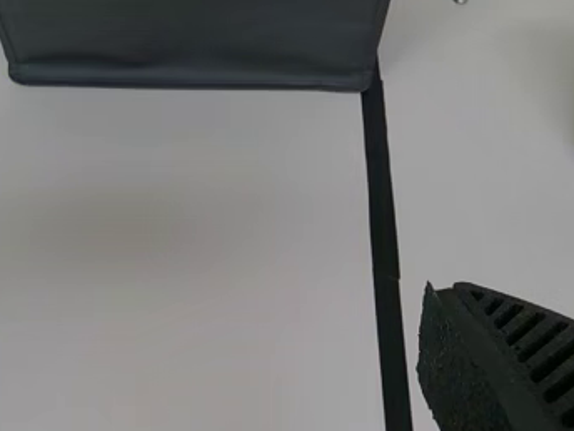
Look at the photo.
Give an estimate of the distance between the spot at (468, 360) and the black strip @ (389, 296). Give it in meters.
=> 0.378 meters.
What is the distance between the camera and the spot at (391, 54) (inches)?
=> 22.6 inches.
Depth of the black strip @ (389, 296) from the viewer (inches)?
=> 18.4 inches.
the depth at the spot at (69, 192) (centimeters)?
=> 48.9 centimeters.
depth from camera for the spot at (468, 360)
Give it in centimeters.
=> 9.5 centimeters.
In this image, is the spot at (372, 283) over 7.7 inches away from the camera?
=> Yes.
